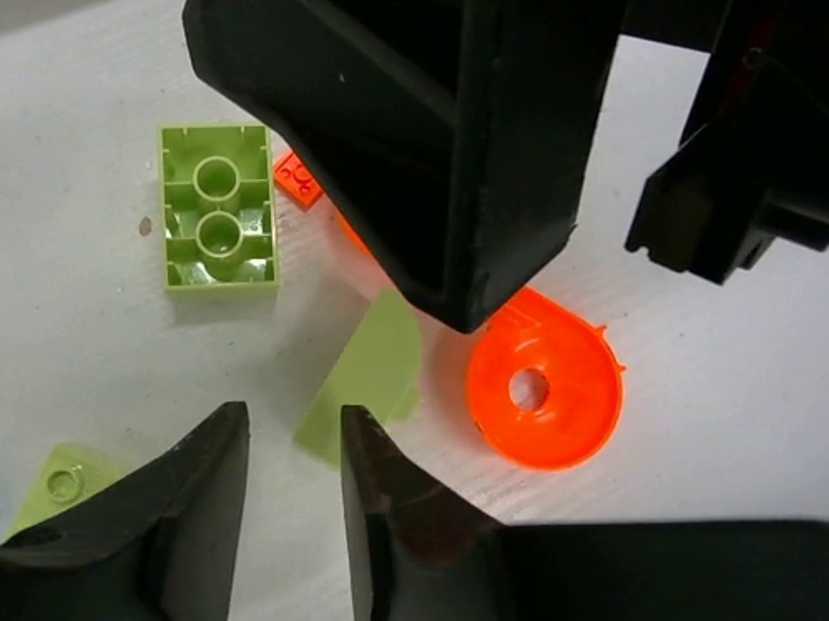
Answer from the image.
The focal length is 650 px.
the orange disc near 544,371_width (m): 0.05
